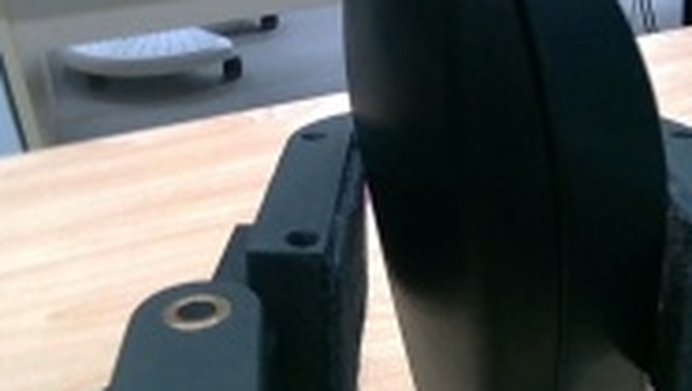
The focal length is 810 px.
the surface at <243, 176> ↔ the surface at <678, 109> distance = 0.31 metres
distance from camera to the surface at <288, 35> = 2.28 metres
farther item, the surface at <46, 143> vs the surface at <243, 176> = The surface at <46, 143>
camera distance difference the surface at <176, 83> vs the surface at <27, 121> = 0.55 metres
